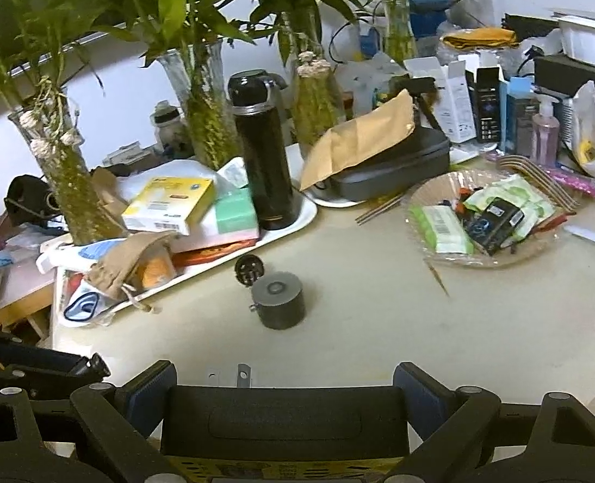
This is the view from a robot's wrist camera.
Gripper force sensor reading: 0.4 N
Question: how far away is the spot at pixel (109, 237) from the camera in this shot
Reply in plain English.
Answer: Roughly 655 mm from the viewpoint.

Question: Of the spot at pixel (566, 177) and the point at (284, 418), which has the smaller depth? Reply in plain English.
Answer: The point at (284, 418) is nearer.

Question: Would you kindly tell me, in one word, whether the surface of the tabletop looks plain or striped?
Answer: Plain

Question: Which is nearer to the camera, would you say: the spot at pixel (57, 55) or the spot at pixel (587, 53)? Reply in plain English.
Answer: The spot at pixel (57, 55), I think.

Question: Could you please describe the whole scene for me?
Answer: The photo shows a cluttered, light-coloured table with a short grey cylinder near the middle and parts of a gripper along the bottom edge. Around the back are glass vases with green plants, a tall dark flask, boxes and a tray of mixed items. A dish holding several packets sits on the right.

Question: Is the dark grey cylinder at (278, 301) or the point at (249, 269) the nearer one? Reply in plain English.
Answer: the dark grey cylinder

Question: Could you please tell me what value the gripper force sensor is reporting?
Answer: The gripper force sensor is reporting 0.4 N.

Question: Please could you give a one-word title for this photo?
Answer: Clutter

